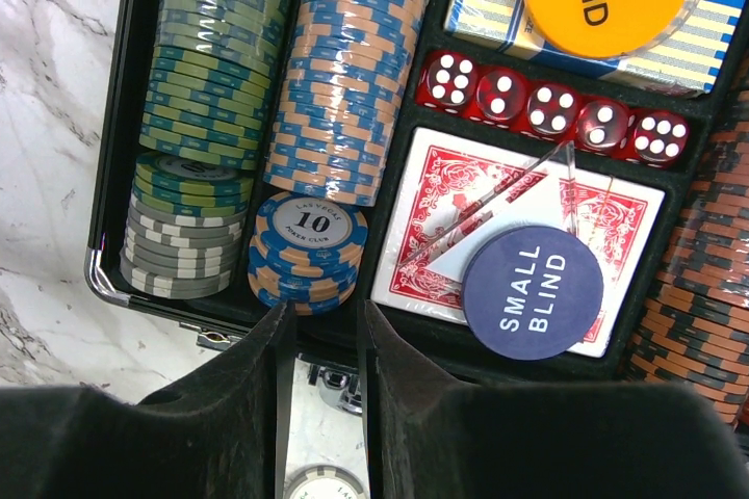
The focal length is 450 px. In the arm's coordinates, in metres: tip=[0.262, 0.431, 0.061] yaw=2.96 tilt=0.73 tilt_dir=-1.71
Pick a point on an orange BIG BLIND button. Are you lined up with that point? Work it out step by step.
Orange BIG BLIND button: at (594, 28)
Going straight down, the gripper lands at: (329, 308)
Error right in the image ~ 0.081 m
Error up in the image ~ 0.087 m
Image right, in the arm's axes = (cos(yaw), sin(yaw)) = (cos(2.96), sin(2.96)) = (-0.984, 0.181)
Image up, in the arm's axes = (-sin(yaw), cos(yaw)) = (-0.181, -0.984)
Move = error right * image right + error up * image up = 0.081 * (-0.984, 0.181) + 0.087 * (-0.181, -0.984) = (-0.095, -0.071) m
Target = tip + move = (0.262, 0.431) + (-0.095, -0.071) = (0.167, 0.360) m
Length of the move = sqrt((-0.095)**2 + (-0.071)**2) = 0.119 m
Lined up (within 0.02 m)? 0.119 >= 0.02, so no
